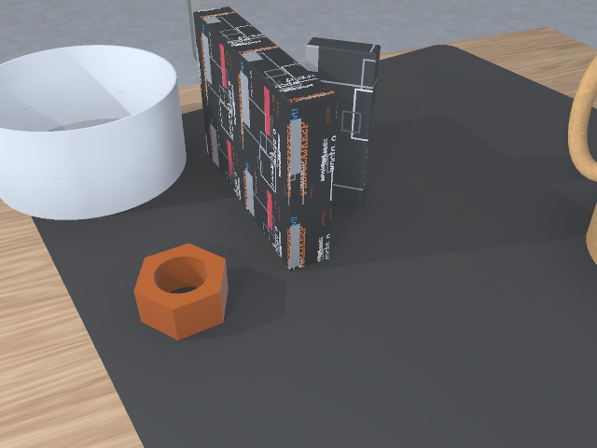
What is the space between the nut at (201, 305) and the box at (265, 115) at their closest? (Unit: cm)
approximately 3.3 centimeters
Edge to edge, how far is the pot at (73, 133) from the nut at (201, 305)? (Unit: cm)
approximately 6.9 centimeters
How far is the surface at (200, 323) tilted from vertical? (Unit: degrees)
approximately 0 deg
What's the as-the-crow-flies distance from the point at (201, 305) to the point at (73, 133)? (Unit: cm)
approximately 11.8 centimeters
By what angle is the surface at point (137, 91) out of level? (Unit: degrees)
approximately 90 deg
